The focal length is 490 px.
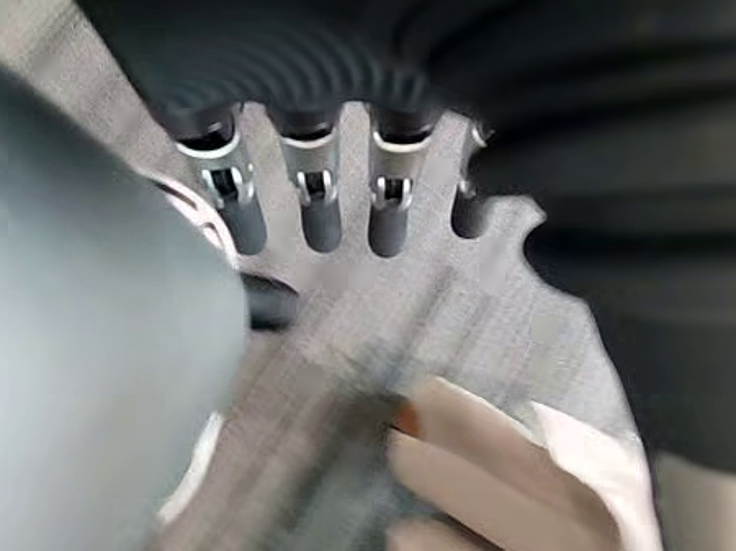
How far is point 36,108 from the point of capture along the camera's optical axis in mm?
77

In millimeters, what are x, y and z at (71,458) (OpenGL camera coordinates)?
(-50, -31, -80)

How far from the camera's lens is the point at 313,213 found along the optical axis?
172mm

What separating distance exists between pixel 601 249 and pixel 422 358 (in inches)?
21.53

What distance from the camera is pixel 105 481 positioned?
0.088 metres

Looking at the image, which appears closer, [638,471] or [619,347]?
[619,347]

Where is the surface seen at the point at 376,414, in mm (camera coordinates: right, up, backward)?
(10, -165, -585)

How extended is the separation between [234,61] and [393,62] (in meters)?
0.025

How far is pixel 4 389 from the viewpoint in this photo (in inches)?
2.65

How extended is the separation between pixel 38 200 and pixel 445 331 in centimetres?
56.1

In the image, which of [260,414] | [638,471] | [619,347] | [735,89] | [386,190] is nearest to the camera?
[735,89]

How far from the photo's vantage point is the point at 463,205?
17.1cm

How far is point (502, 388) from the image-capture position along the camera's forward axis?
2.047 ft

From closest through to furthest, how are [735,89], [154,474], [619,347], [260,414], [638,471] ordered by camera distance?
1. [735,89]
2. [619,347]
3. [154,474]
4. [638,471]
5. [260,414]

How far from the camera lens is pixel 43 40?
517 millimetres

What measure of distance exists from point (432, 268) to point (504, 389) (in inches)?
6.92

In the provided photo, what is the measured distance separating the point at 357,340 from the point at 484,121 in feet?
1.718

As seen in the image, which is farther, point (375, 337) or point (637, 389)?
point (375, 337)

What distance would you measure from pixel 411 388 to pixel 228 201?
484 millimetres

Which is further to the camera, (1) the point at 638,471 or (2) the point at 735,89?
(1) the point at 638,471

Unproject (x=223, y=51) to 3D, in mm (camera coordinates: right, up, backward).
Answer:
(-22, 34, -74)

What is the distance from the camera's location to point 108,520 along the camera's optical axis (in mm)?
94

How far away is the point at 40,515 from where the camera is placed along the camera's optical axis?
0.077m
